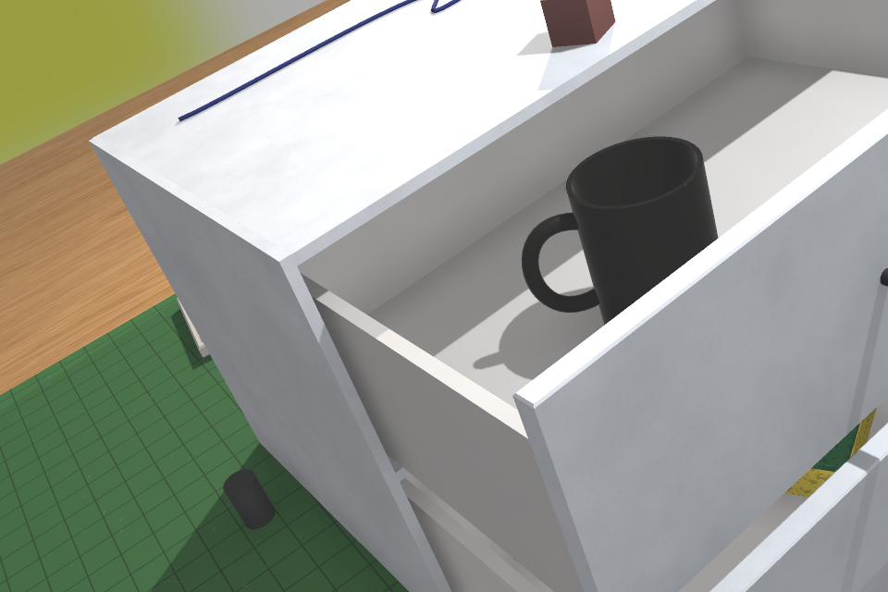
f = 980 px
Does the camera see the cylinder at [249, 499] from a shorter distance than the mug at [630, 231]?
No.
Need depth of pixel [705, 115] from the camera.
764 mm.
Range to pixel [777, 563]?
437 mm.
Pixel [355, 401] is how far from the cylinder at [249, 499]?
290 mm.
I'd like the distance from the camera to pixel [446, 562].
594 mm.
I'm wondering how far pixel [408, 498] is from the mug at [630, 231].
204 mm.
